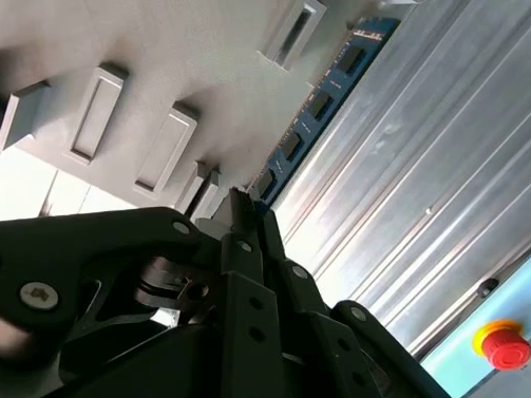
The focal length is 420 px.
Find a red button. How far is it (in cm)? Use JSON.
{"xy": [507, 351], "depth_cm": 29.3}
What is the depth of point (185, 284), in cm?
11.7
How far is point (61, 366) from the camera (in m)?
0.084
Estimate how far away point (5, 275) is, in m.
0.076
